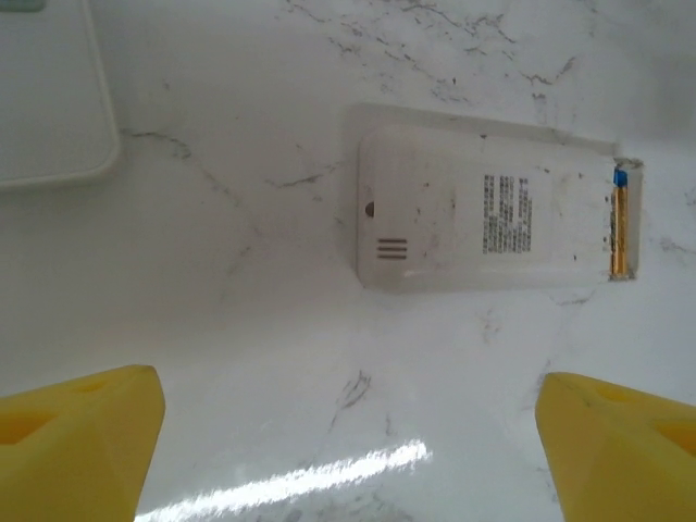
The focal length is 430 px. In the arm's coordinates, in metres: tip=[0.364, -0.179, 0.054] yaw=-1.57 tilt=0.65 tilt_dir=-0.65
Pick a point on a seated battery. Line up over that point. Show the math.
Seated battery: at (620, 231)
Going straight down, the gripper lands at: (295, 351)
Error right in the image ~ 0.127 m
Error up in the image ~ 0.041 m
Image right, in the arm's axes = (cos(yaw), sin(yaw)) = (cos(-1.57), sin(-1.57)) = (0.001, -1.000)
Image up, in the arm's axes = (-sin(yaw), cos(yaw)) = (1.000, 0.001)
Move = error right * image right + error up * image up = 0.127 * (0.001, -1.000) + 0.041 * (1.000, 0.001) = (0.041, -0.127) m
New position = tip + move = (0.364, -0.179) + (0.041, -0.127) = (0.405, -0.306) m
Length of the move = sqrt(0.041**2 + (-0.127)**2) = 0.133 m
Lined up before the move (within 0.02 m)? 0.133 >= 0.02, so no
